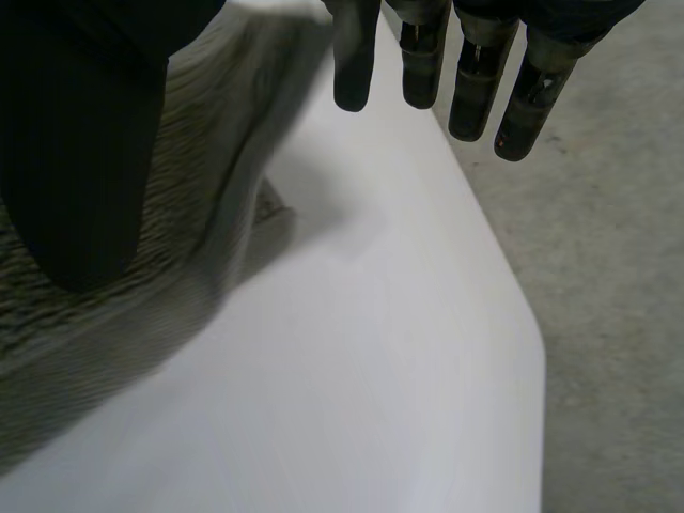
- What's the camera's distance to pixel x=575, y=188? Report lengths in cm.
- Seen from the camera, pixel x=575, y=188 lies at a depth of 48.5 centimetres.
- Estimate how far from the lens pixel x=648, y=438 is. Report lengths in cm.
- The estimated depth of pixel x=648, y=438 from the camera is 56.8 centimetres.
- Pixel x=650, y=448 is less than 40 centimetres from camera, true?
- no
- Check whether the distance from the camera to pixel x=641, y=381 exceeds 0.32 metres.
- yes
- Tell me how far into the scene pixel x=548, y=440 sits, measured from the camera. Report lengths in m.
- The distance from the camera to pixel x=548, y=440 is 0.641 metres.
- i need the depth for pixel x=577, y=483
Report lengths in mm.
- The camera is separated from pixel x=577, y=483 by 647 millimetres.
